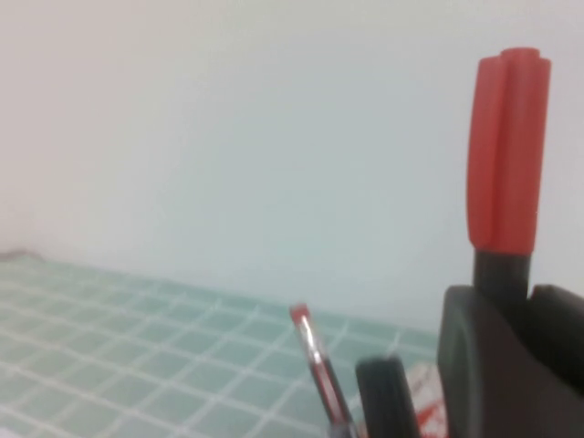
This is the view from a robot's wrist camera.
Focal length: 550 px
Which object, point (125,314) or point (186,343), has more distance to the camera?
point (125,314)
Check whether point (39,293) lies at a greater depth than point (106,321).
yes
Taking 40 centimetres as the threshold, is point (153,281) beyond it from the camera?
yes
